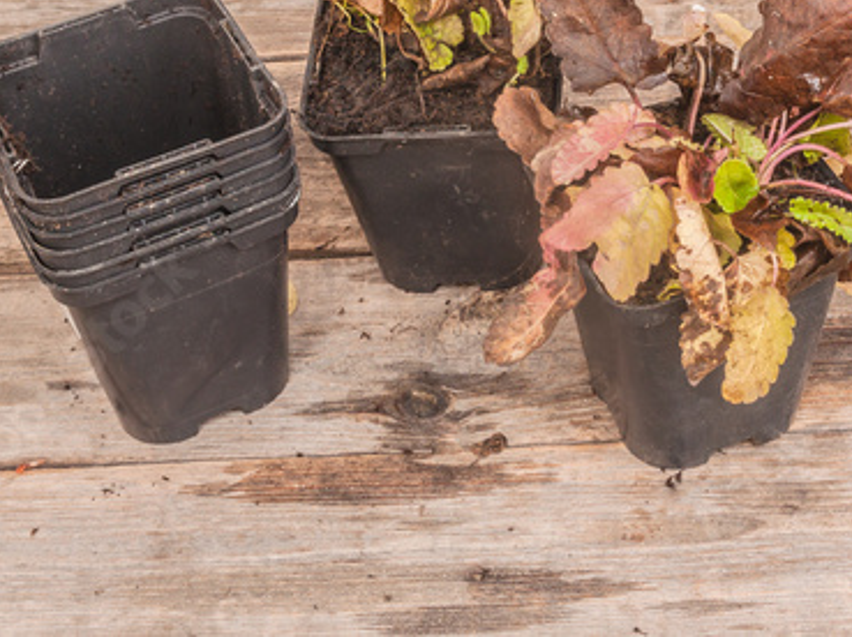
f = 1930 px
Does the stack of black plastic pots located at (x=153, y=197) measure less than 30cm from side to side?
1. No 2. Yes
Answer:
2. Yes
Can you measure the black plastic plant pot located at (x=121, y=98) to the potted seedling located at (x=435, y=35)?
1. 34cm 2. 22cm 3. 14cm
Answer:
3. 14cm
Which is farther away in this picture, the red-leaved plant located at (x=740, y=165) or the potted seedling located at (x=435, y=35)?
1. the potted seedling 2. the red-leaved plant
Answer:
1. the potted seedling
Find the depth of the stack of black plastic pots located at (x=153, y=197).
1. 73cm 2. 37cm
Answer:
1. 73cm
